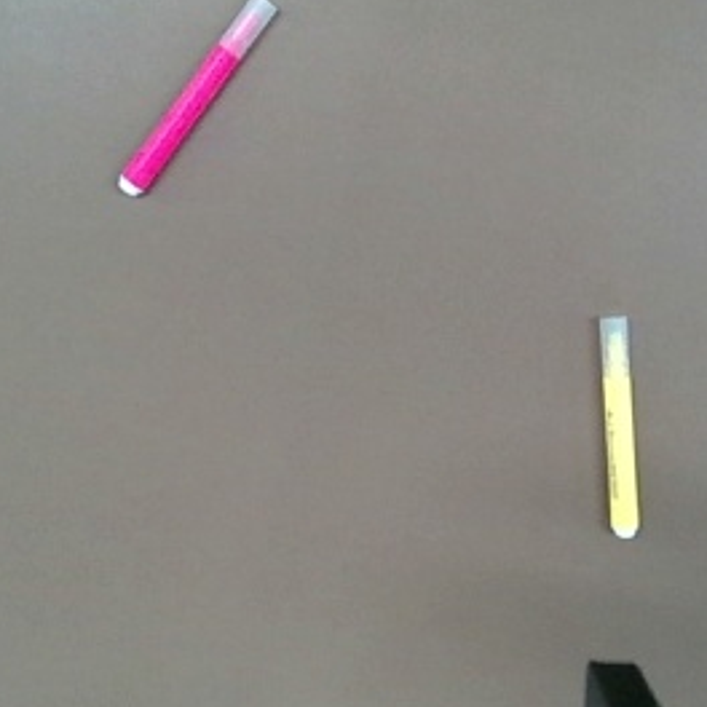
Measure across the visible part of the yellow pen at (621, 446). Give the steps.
True size ≈ 13.2 cm
Edges: (615, 316), (626, 536)
Size in the image = √((626 − 615)² + (536 − 316)²) = 220 px
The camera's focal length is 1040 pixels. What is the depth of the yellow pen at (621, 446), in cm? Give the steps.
Distance from the camera = focal length × true size / size in the image = 1040 × 13.2 / 220 = 62.4 cm
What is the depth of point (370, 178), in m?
0.594
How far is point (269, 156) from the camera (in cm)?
59.2
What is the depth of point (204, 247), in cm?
59.9
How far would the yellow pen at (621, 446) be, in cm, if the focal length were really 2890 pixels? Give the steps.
Distance from the camera = focal length × true size / size in the image = 2890 × 13.2 / 220 = 173.4 cm
